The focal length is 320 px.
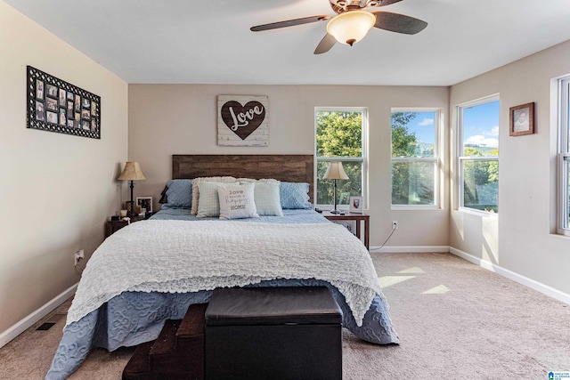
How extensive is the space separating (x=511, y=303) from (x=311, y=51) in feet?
9.41

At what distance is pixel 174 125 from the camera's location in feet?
13.5

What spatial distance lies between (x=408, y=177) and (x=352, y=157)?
85 centimetres

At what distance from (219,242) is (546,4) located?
2724 millimetres

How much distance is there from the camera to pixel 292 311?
161 centimetres

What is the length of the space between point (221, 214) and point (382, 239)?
94.6 inches

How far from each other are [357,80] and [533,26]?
1.84 m

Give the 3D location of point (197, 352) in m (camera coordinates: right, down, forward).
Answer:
(-0.46, 0.85, 1.64)

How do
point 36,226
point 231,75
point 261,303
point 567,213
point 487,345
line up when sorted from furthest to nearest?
point 231,75
point 567,213
point 36,226
point 487,345
point 261,303

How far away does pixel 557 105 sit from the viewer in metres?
2.91

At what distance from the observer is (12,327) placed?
7.08 ft

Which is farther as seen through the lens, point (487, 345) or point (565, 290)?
point (565, 290)

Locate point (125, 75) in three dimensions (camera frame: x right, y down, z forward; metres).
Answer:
(-1.88, -1.35, 3.71)

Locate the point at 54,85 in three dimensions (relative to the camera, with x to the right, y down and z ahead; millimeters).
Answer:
(-1918, -868, 2625)

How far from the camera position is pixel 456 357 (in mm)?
1923

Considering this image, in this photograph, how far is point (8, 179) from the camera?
2.16 m

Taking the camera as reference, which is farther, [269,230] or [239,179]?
[239,179]

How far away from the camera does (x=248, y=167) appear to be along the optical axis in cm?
414

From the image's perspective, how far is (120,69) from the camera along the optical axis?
3514mm

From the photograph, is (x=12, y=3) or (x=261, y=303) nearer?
(x=261, y=303)

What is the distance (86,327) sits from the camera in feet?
5.81

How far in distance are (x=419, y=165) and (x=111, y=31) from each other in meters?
3.92

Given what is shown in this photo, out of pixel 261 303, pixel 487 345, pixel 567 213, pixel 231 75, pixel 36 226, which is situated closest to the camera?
pixel 261 303
